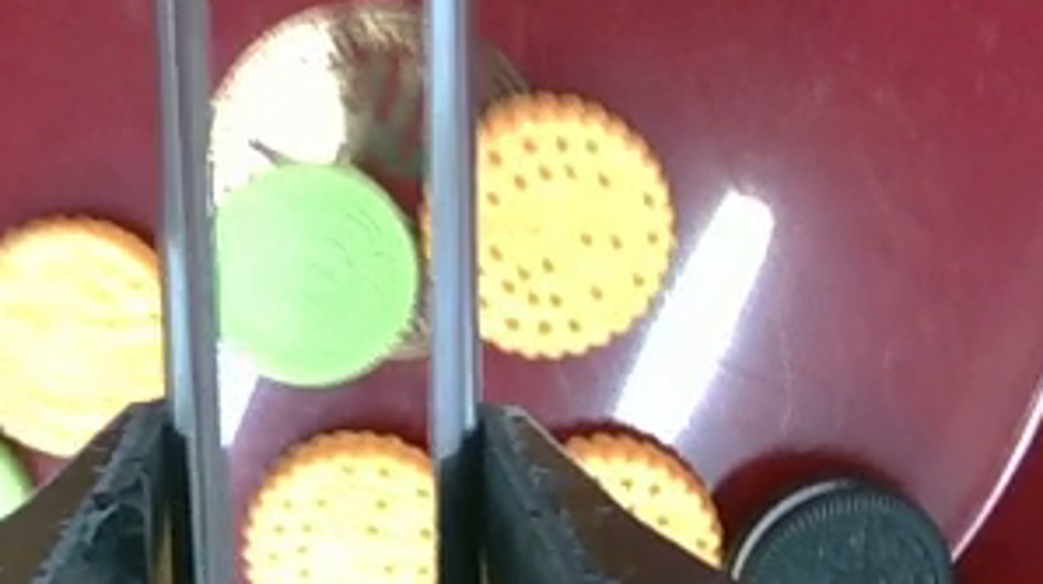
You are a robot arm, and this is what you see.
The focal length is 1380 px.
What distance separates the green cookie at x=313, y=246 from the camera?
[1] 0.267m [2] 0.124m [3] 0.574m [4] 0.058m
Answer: [1]
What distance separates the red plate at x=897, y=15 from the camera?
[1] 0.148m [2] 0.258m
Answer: [2]
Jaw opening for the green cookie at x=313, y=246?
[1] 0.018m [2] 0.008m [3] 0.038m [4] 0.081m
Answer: [3]
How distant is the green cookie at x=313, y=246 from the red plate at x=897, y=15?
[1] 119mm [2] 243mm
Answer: [1]
